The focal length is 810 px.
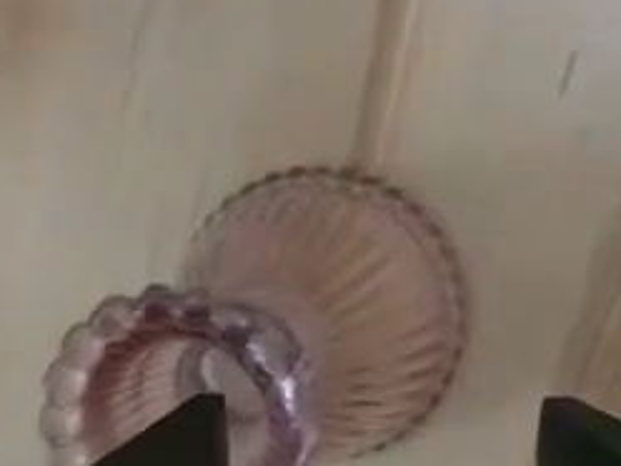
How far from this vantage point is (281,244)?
21.4 centimetres

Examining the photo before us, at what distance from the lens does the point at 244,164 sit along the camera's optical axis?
220 mm

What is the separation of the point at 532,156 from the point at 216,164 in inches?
3.26

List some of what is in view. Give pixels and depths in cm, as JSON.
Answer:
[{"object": "pinkish translucent cup", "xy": [319, 319], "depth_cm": 20.9}]

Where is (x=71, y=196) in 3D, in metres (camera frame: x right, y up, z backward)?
(-0.067, 0.010, -0.229)

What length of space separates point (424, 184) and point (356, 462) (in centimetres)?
7.7

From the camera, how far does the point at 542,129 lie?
207 mm

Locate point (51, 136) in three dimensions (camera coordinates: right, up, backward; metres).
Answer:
(-0.073, 0.027, -0.230)

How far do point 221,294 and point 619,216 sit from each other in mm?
104

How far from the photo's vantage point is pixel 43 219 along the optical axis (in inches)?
9.09

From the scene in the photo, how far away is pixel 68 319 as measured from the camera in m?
0.230

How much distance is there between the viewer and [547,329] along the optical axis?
0.207 meters

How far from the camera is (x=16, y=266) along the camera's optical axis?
23.3 centimetres

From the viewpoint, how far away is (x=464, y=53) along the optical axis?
0.209 meters

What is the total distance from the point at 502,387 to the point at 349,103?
8.4cm
